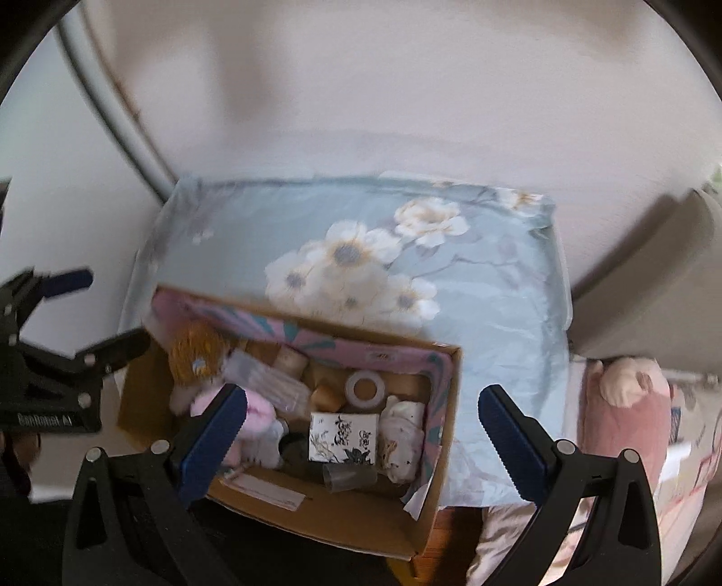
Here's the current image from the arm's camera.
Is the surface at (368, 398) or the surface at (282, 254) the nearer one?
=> the surface at (368, 398)
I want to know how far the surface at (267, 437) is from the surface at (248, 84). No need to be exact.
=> 42 centimetres
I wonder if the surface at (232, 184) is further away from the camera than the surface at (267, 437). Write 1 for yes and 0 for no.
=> 1
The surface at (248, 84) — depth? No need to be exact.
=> 25 centimetres
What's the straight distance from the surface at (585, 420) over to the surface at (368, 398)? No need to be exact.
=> 50 centimetres
